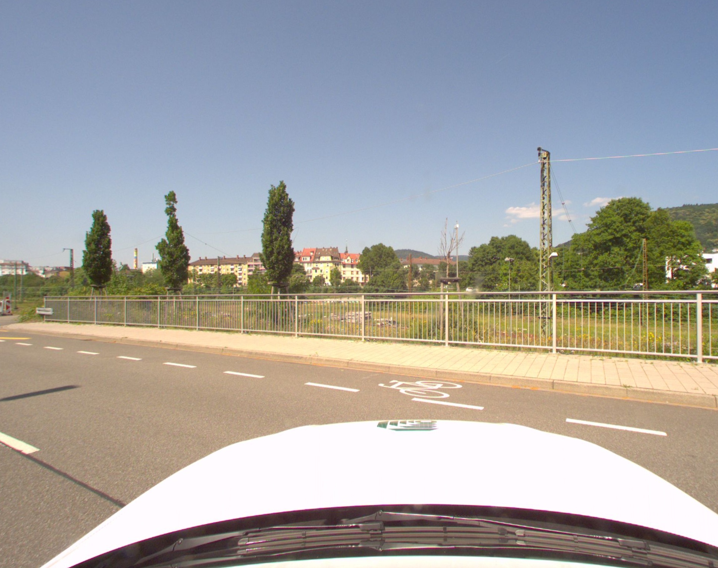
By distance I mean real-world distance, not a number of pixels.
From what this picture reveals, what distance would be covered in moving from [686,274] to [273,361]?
83.7 m

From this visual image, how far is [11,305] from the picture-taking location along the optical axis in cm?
3347

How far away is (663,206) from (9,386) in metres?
89.4

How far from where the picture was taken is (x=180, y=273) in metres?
18.9

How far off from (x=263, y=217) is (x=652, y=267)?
76.7 meters

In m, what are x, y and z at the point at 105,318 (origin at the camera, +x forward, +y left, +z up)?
(18.16, 11.27, -1.54)

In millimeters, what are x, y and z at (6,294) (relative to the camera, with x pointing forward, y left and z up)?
(33991, 28587, -877)

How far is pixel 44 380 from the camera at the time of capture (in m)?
7.40

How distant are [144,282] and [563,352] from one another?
31.7 metres

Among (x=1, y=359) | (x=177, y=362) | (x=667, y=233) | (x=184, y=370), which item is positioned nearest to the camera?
(x=184, y=370)

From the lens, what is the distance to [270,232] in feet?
47.7

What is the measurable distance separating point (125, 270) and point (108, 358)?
1130 inches

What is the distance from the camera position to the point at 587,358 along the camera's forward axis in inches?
264

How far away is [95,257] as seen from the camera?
73.4 ft

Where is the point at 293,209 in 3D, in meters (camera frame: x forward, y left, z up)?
(14.62, 2.42, 2.86)

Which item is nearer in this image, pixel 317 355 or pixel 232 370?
pixel 232 370

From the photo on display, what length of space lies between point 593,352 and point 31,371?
39.1ft

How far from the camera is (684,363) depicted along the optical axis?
597 centimetres

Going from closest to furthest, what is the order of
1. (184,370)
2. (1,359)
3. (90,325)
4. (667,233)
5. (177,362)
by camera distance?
(184,370) → (177,362) → (1,359) → (90,325) → (667,233)

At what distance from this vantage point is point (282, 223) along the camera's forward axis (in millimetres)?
14721

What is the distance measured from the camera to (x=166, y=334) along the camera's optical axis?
13.6 meters

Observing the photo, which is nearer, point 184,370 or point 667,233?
point 184,370
